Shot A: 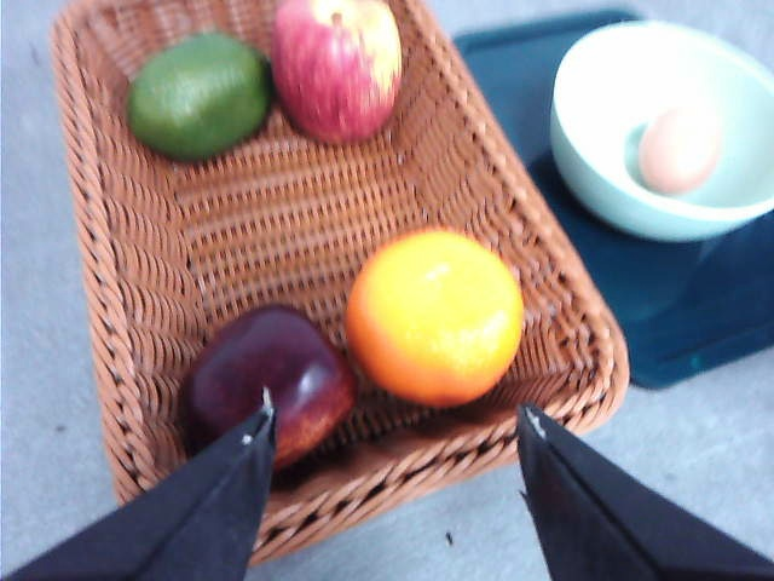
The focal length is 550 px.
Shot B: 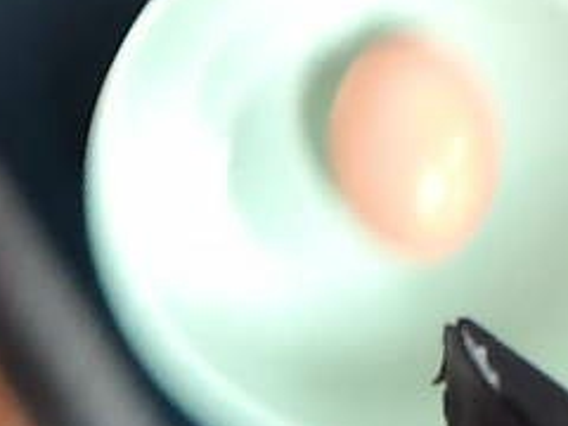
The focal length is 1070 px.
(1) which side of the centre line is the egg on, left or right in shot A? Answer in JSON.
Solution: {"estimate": "right"}
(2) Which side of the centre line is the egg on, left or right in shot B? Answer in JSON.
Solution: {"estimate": "right"}
